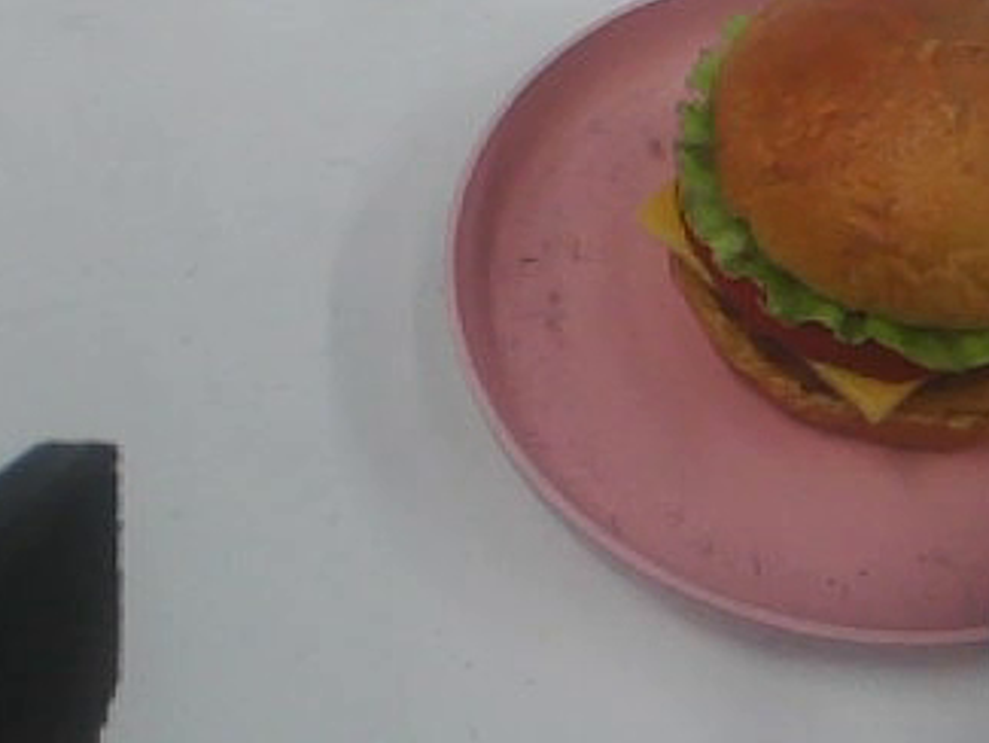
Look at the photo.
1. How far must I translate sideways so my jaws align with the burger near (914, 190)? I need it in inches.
Something like 3.1 inches right.
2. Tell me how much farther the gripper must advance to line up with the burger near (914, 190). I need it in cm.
19.8 centimetres in the pointing direction.
